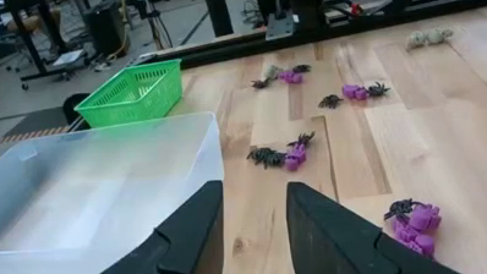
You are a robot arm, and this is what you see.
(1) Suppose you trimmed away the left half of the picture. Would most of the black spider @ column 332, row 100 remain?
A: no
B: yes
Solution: B
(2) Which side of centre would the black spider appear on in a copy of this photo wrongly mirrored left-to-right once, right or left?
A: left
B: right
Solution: A
